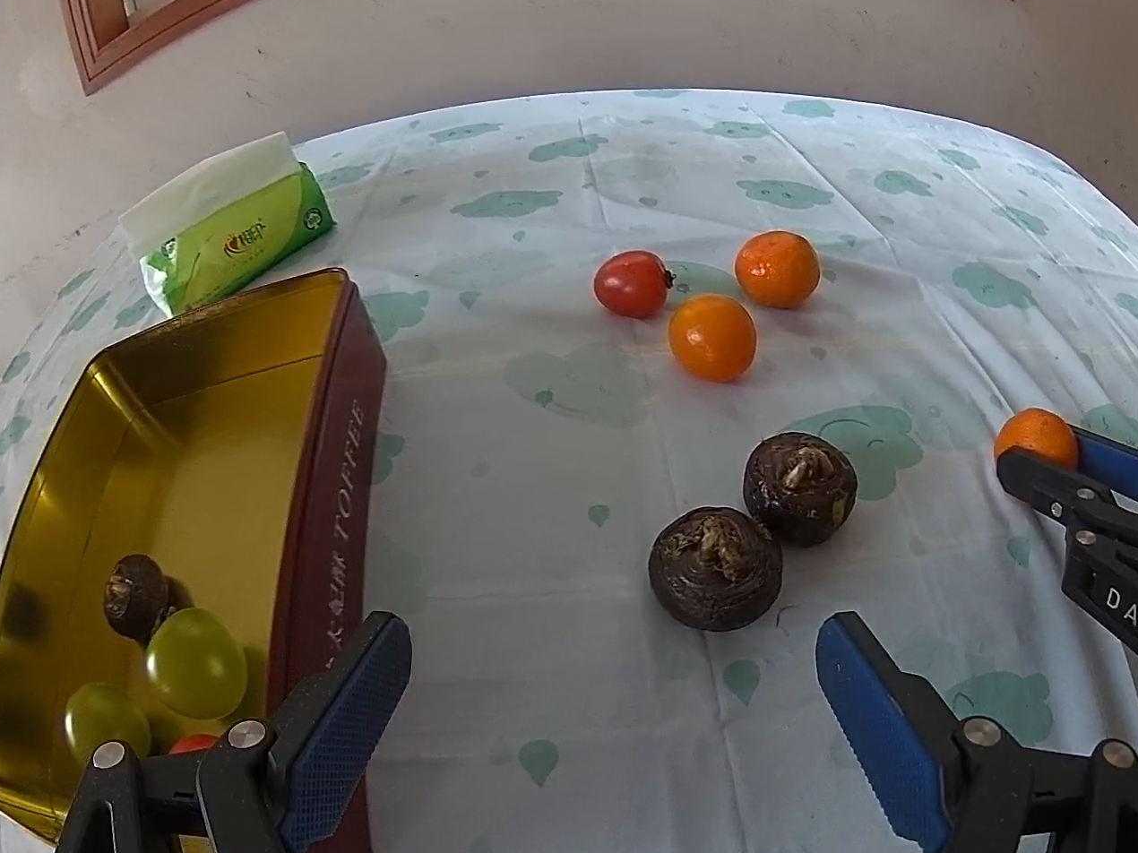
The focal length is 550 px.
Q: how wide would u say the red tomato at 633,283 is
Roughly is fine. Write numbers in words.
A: three centimetres
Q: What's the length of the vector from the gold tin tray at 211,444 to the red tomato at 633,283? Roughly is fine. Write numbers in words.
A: twenty-two centimetres
